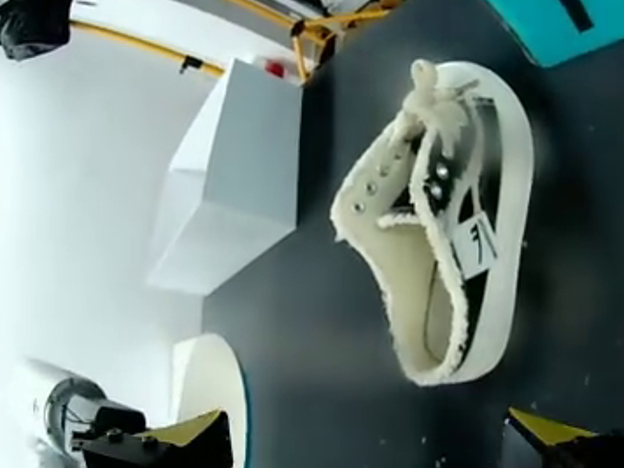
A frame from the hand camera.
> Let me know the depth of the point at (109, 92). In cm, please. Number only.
169.5
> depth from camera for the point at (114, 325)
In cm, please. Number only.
141.3
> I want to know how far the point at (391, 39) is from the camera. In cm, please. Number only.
45.4
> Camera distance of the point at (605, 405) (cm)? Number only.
15.1
